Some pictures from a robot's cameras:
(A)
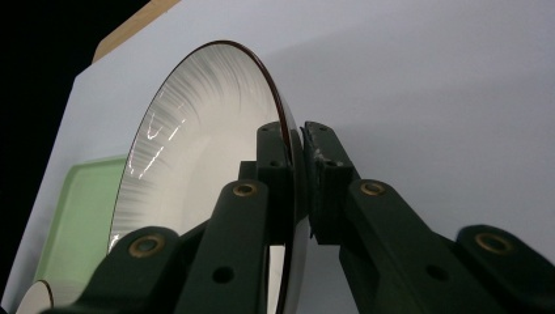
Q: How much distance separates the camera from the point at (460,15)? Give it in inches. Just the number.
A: 6.0
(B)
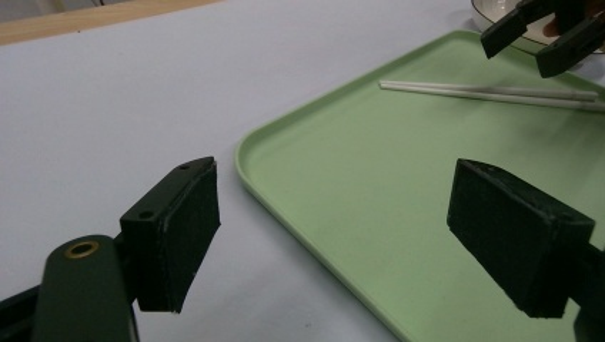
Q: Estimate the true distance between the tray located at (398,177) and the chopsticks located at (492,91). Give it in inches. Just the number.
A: 7.0
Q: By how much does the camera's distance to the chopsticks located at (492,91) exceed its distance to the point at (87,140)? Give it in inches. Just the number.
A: 3.9
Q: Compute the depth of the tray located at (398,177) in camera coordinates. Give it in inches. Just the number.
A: 8.9
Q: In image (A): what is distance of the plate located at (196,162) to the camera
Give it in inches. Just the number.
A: 7.6
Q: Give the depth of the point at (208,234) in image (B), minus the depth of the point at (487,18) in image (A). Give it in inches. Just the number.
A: -2.0
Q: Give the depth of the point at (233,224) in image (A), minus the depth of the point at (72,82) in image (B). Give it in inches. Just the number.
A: -7.8
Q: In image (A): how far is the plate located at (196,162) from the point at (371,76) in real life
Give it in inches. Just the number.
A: 5.0
